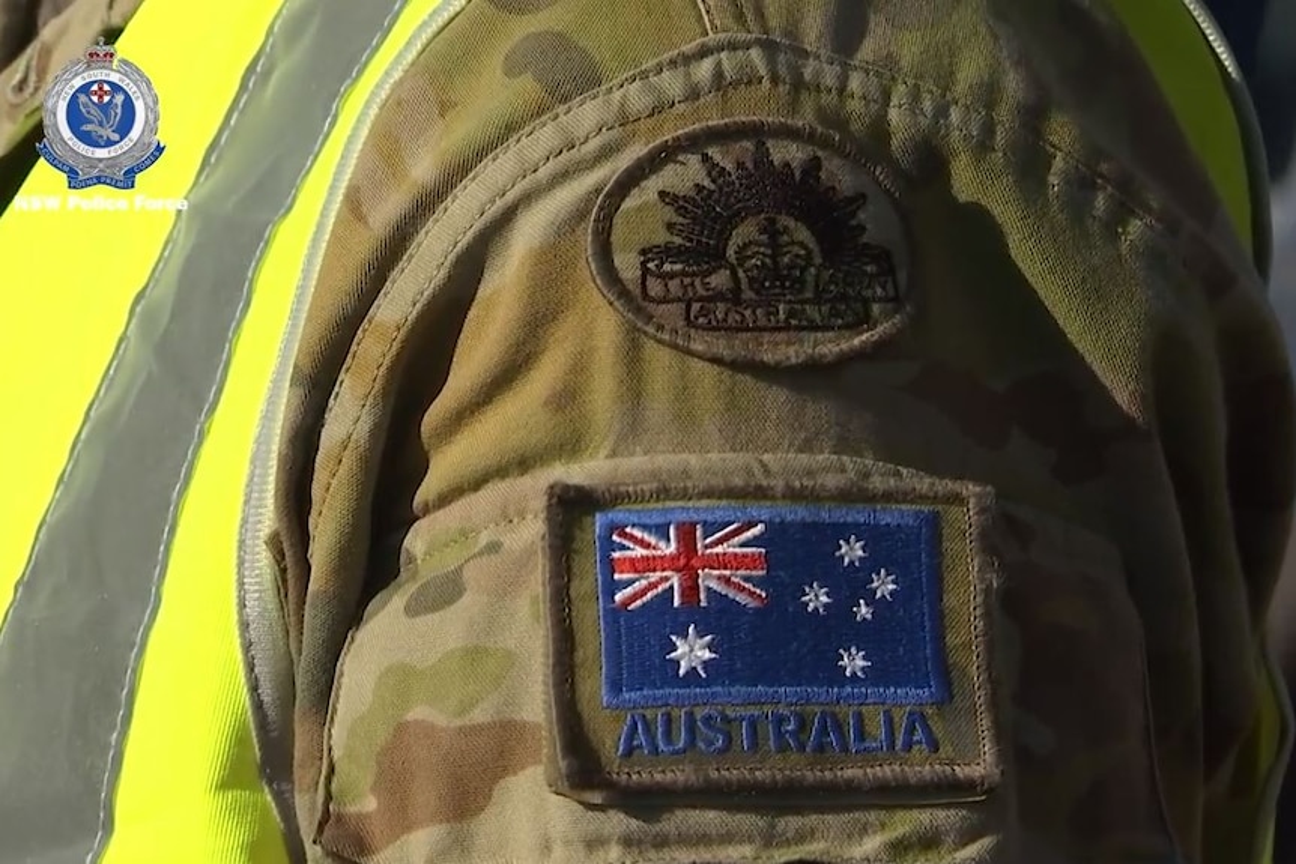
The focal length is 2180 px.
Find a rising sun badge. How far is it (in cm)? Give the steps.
Pixel: (755, 245)
Endpoints: (593, 224), (905, 266)
Size in the image = sqrt((905 - 593)^2 + (266 - 224)^2) = 315 px
Real size: about 5.8 cm
Depth = focal length * real size / size in the image = 2180 * 5.8 / 315 = 40.1 cm
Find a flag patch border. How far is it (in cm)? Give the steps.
Pixel: (753, 771)
Endpoints: (546, 654), (993, 654)
Size in the image = 993 - 546 = 447 px
Real size: about 8.0 cm
Depth = focal length * real size / size in the image = 2180 * 8.0 / 447 = 39.0 cm
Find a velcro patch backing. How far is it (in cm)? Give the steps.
Pixel: (772, 642)
Endpoints: (551, 637), (988, 646)
Size in the image = sqrt((988 - 551)^2 + (646 - 637)^2) = 437 px
Real size: about 7.8 cm
Depth = focal length * real size / size in the image = 2180 * 7.8 / 437 = 38.9 cm
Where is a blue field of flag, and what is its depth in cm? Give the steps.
Pixel: (770, 607)
Endpoints: (602, 604), (938, 610)
Size in the image = sqrt((938 - 602)^2 + (610 - 604)^2) = 336 px
Real size: about 6.0 cm
Depth = focal length * real size / size in the image = 2180 * 6.0 / 336 = 38.9 cm
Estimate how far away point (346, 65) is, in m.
0.50
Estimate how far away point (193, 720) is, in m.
0.46
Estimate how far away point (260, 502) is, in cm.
44.3
